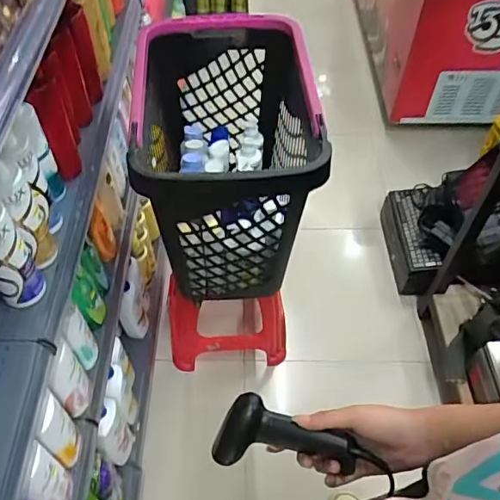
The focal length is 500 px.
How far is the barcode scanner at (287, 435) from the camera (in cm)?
56.5
